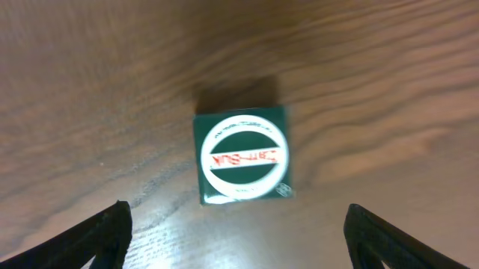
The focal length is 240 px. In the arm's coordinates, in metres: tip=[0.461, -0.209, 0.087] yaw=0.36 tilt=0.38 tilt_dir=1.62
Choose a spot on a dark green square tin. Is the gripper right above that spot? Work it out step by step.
Dark green square tin: at (243, 159)
Where the gripper would land: (225, 180)
Gap right in the picture ≈ 0.011 m
Gap up in the picture ≈ 0.014 m
Picture right, in the arm's axes = (cos(yaw), sin(yaw)) = (cos(0.36), sin(0.36)) = (0.936, 0.352)
Picture up, in the arm's axes = (-sin(yaw), cos(yaw)) = (-0.352, 0.936)
Move = gap right × picture right + gap up × picture up = 0.011 × (0.936, 0.352) + 0.014 × (-0.352, 0.936) = (0.005, 0.017) m
New position = tip + move = (0.461, -0.209) + (0.005, 0.017) = (0.466, -0.192) m
Distance to move = √(0.005² + 0.017²) = 0.018 m
Lined up (within 0.02 m)? 0.018 < 0.02, so yes
